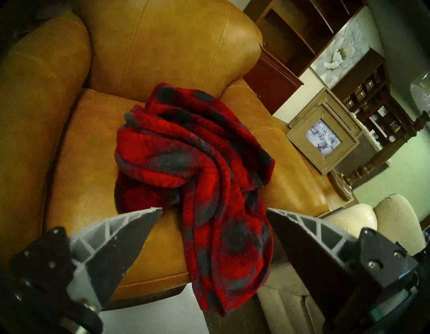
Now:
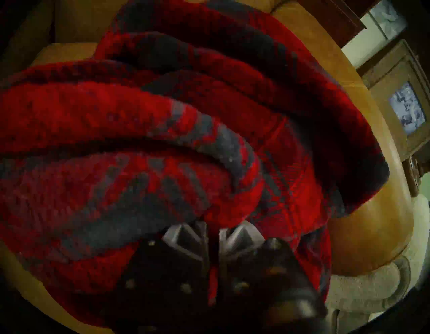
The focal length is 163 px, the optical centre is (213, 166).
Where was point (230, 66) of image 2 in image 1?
[207, 121]
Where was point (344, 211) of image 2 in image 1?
[261, 182]
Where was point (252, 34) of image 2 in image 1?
[214, 111]
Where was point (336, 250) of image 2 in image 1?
hidden
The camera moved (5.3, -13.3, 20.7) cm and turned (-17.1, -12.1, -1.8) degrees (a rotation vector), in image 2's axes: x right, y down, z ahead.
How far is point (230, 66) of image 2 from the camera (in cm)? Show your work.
In image 1: (207, 121)
Lens distortion: small
With the camera's turn undone = (207, 121) rotated by (17.1, 12.1, 1.8) degrees = (246, 61)
Disparity in x = 246 − 230 = 16 px
Pixels from centre = 246 − 213 = 33 px
Depth = (focal length × move right − pixels from centre × move ahead) ÷ disparity = (163 × 5.3 − 33 × 20.7) ÷ 16 = (863.9 − 683.1) ÷ 16 = 180.8 ÷ 16 = 11.3 cm
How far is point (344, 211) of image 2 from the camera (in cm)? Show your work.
In image 1: (261, 182)
Lens distortion: too large to triangulate
Depth ≈ 18.3 cm
